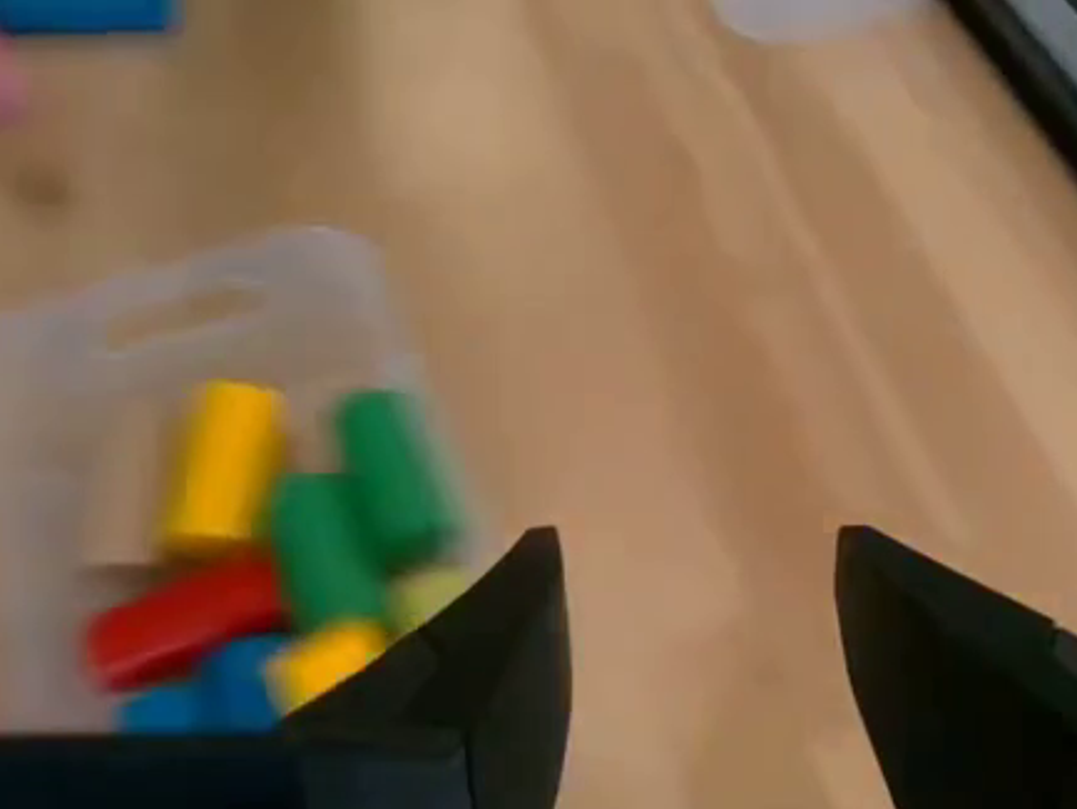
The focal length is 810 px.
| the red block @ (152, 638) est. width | 3 centimeters |
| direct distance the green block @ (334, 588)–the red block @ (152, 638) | 6 centimeters |
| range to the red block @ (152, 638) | 26 centimeters |
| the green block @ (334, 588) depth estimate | 26 centimeters |
